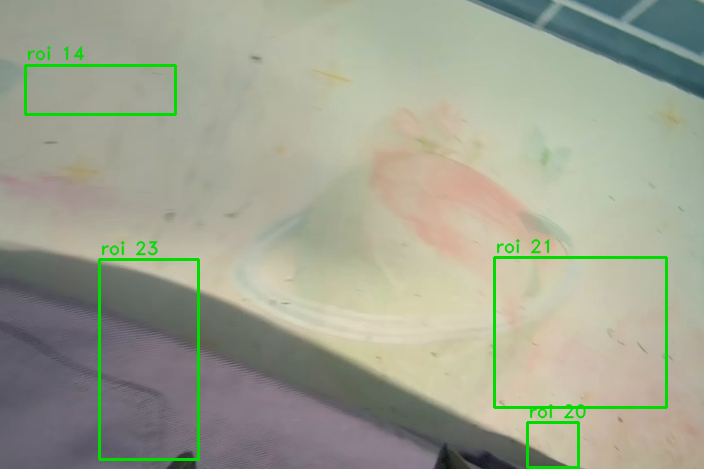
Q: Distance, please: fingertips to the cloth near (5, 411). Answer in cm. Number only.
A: 21.2
